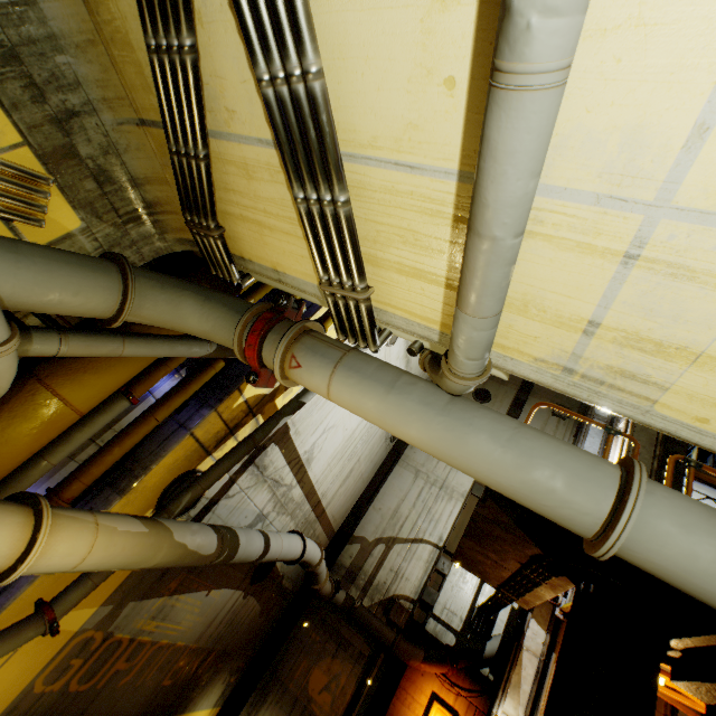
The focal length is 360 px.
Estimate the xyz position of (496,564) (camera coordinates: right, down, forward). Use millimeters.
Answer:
(3051, 4558, 7906)

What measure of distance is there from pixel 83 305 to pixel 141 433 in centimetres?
231

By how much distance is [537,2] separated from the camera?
3.30ft

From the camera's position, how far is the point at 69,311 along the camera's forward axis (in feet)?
8.99

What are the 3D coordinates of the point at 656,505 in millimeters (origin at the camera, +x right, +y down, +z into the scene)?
(1636, 807, 1964)

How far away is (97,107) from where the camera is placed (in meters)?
2.85

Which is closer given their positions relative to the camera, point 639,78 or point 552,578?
point 639,78

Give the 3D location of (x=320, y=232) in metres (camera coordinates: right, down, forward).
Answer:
(-0.24, -0.81, 2.31)

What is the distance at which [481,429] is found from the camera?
7.75 ft

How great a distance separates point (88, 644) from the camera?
510 cm

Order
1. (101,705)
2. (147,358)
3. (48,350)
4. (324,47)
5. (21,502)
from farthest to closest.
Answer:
(101,705)
(147,358)
(48,350)
(21,502)
(324,47)

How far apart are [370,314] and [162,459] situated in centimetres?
399

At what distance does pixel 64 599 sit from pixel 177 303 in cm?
374

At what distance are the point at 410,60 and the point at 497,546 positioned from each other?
8.02 metres

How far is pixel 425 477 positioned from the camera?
14.2 meters

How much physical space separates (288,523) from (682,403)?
355 inches

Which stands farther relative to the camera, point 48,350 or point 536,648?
point 536,648

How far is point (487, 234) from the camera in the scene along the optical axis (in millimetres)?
1541

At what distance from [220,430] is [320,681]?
380 inches

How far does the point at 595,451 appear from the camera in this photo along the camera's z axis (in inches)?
457

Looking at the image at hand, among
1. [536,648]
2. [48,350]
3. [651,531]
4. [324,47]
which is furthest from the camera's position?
[536,648]

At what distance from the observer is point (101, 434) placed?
453 centimetres

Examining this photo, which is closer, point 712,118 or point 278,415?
point 712,118
